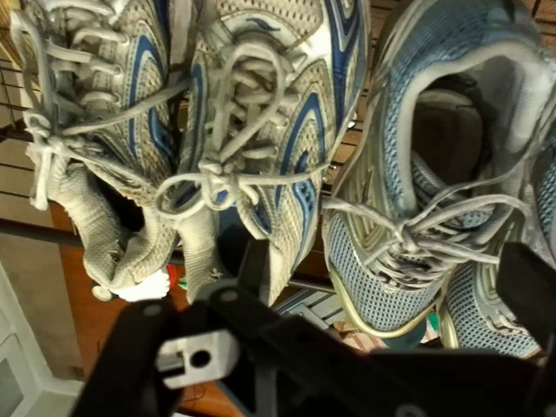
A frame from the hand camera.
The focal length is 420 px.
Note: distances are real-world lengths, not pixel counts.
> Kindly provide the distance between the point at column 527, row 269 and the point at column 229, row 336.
0.097 metres
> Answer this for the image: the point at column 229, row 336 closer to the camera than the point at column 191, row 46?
yes
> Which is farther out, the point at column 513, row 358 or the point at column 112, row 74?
the point at column 112, row 74
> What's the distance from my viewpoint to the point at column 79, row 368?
2.507 metres
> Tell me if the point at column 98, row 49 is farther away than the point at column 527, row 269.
yes
